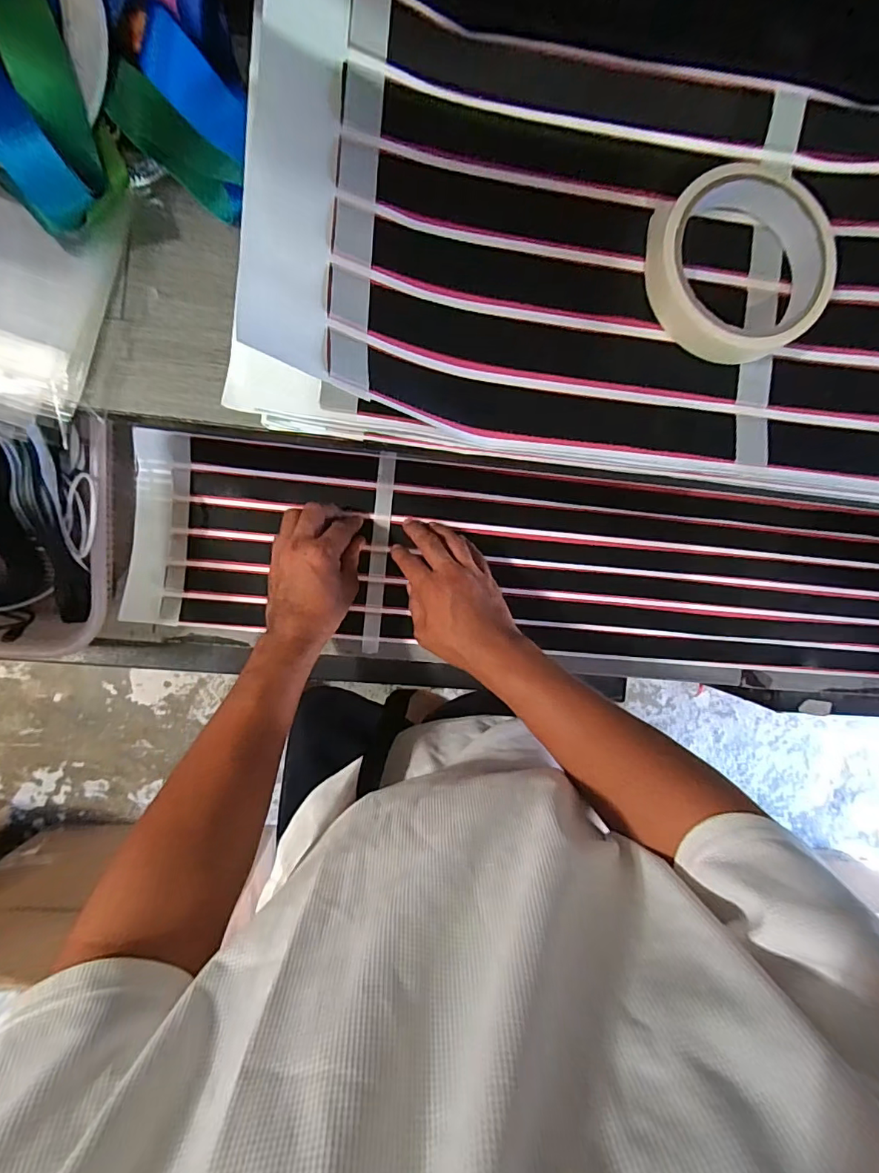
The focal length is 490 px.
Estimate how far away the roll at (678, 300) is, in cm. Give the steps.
Edge pixels: (739, 162), (739, 365)
True span ~ 10.7 cm
Apparent span = 365 - 162 = 203 px
Depth = focal length * true span / apparent span = 490 * 10.7 / 203 = 25.8 cm
